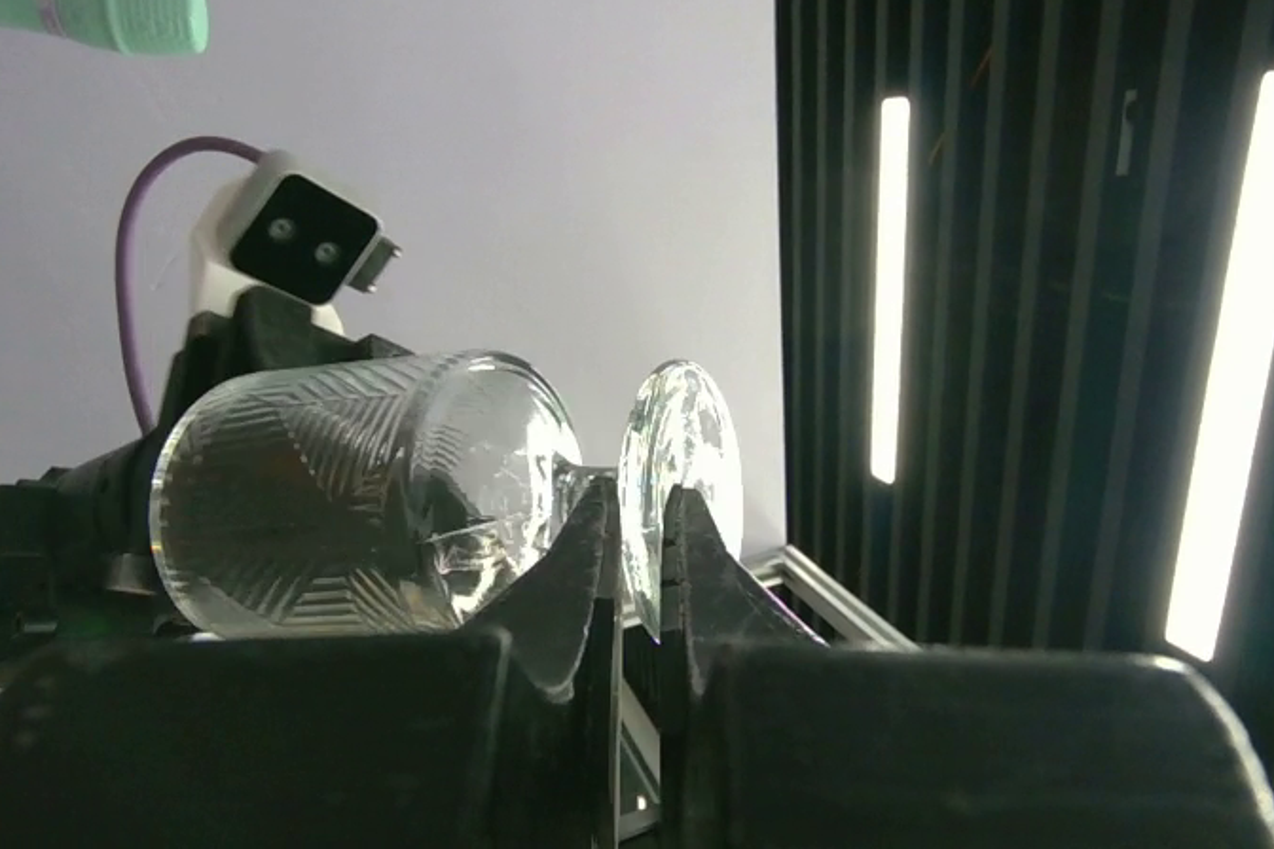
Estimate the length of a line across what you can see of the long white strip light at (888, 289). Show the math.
Real span ≈ 123.2 cm
Edges: (882, 480), (896, 97)
Span in pixels = √((896 − 882)² + (480 − 97)²) = 383 px
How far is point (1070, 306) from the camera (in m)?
2.004
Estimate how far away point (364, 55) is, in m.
0.712
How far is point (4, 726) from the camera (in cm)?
3.3
